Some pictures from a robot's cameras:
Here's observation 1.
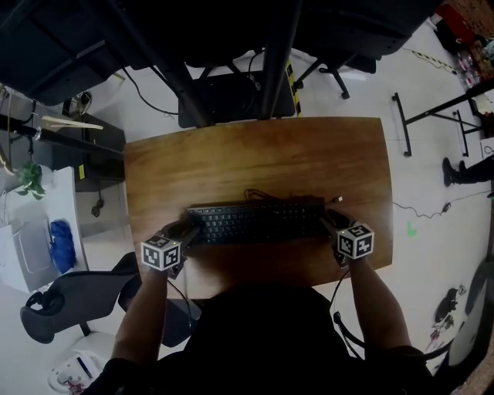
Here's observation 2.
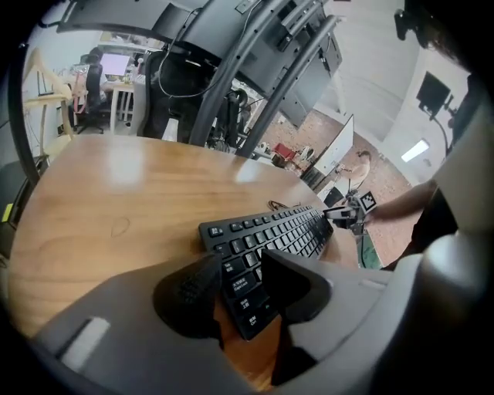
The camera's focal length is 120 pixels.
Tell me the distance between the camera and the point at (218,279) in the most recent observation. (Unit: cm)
8.9 centimetres or so.
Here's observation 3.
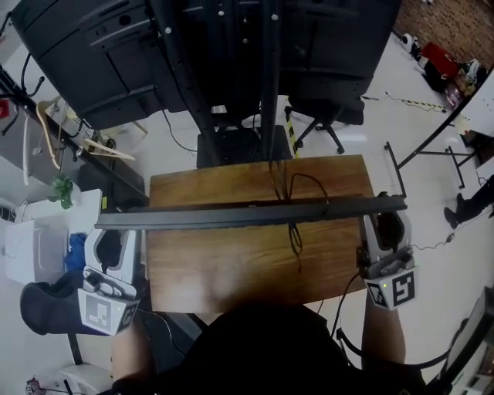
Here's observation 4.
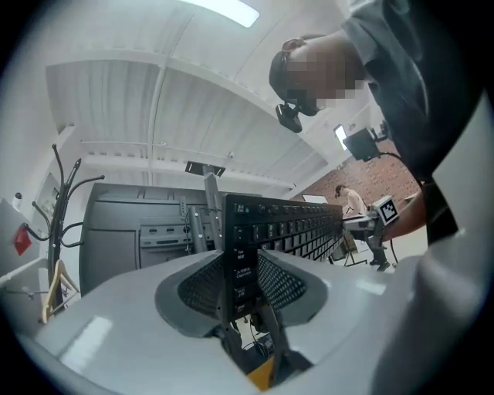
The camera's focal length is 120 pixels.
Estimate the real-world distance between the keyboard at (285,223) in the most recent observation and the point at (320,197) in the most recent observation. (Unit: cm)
235.8 centimetres
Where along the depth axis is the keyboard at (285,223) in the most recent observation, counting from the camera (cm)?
That's 13.8 centimetres.
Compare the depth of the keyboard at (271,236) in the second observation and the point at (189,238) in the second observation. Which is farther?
It would be the keyboard at (271,236) in the second observation.
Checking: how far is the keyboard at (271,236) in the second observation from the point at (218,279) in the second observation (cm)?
9.3 centimetres or so.
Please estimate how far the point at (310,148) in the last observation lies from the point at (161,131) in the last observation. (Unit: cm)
307.6 centimetres
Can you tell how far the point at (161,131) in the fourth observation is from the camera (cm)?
Approximately 127.2 centimetres.
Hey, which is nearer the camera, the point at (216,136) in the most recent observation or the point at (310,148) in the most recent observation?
Closer: the point at (216,136) in the most recent observation
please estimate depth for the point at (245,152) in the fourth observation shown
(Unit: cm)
Estimated at 219.2 centimetres.
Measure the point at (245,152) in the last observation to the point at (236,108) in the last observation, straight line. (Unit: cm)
The distance is about 91.9 centimetres.
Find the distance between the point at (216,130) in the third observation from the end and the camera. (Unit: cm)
The point at (216,130) in the third observation from the end sits about 175.6 centimetres away.
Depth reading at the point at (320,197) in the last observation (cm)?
I'd estimate 203.7 centimetres.
